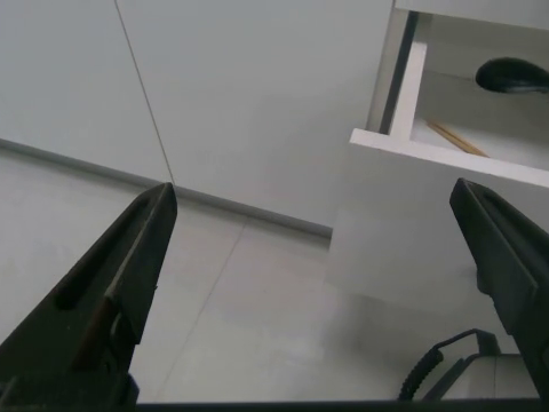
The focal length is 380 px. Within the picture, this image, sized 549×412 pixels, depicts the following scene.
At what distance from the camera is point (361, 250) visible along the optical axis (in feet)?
1.213

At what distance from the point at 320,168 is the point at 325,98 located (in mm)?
140

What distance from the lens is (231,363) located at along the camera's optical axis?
711mm

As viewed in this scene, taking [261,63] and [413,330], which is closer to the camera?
[261,63]

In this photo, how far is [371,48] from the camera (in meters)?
0.483

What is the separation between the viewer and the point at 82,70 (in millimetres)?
681

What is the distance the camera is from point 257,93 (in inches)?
23.32

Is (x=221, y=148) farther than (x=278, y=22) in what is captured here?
Yes

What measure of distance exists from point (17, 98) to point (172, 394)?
673mm

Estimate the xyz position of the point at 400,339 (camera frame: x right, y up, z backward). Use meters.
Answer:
(0.244, -0.257, -0.716)

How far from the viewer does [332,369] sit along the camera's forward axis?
27.30 inches

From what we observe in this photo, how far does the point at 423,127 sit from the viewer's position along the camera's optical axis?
0.568 meters

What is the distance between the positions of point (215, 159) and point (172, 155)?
9.8 cm

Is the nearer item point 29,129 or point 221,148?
point 221,148

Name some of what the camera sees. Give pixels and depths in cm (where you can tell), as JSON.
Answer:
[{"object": "drawer", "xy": [404, 103], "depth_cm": 37.6}, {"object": "spoon", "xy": [524, 78]}]

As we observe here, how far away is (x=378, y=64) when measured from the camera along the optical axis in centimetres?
49.5

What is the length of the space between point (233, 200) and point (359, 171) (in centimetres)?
53.7

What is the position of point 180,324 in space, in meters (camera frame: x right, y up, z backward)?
(-0.189, -0.237, -0.761)
